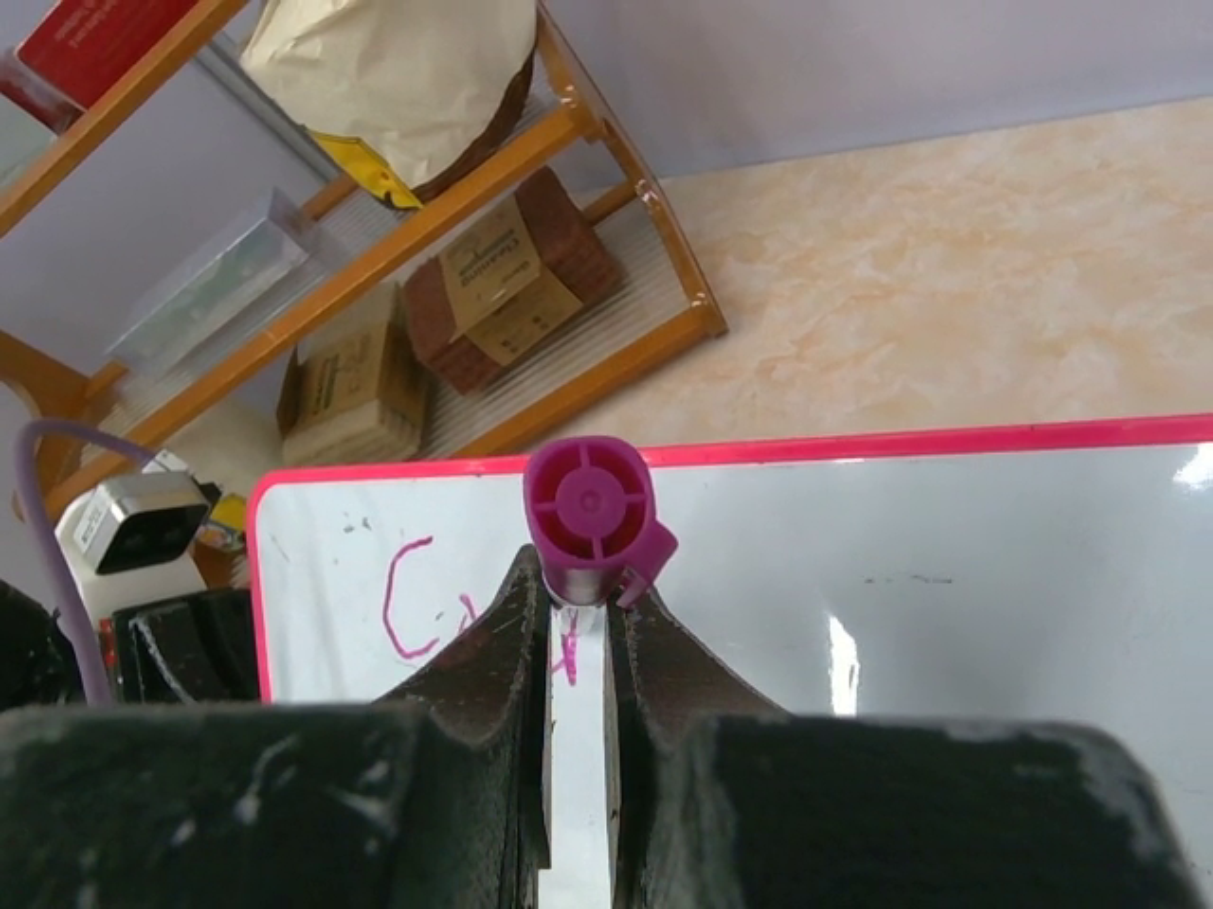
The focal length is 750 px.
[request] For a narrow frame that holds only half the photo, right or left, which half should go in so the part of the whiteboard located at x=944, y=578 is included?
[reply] right
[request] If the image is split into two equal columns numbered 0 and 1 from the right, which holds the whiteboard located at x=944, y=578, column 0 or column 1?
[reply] column 0
